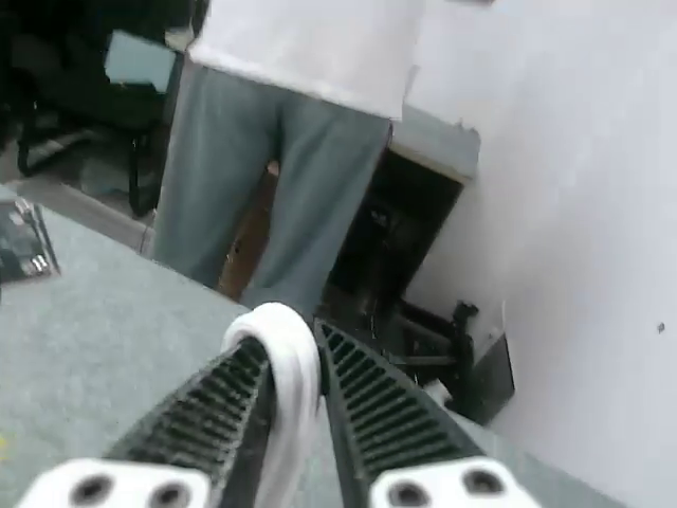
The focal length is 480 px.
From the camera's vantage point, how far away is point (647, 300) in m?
0.914

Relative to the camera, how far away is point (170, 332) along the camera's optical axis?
54.0 centimetres

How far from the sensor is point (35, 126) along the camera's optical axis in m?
1.719

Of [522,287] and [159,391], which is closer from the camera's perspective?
[159,391]

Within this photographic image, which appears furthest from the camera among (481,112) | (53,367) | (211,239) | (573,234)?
(481,112)

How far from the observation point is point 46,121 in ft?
5.714

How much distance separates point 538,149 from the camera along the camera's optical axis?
151.4 cm

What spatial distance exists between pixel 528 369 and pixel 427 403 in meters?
1.279

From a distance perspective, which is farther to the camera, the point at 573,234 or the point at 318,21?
the point at 573,234

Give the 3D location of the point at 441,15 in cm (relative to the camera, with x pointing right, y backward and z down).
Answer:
(35.9, -157.2, -75.8)

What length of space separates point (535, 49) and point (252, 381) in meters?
1.640

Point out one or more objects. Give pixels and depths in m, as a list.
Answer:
- white wall (571,212): 1.357 m
- dark board (22,242): 0.569 m

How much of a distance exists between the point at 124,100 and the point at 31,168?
0.439 meters

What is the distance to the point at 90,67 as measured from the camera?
1.735 metres

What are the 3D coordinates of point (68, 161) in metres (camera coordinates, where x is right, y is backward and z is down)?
(-1.009, -1.853, -0.333)

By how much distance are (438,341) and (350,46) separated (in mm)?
1231

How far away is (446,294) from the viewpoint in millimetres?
1847

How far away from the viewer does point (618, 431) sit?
33.20 inches
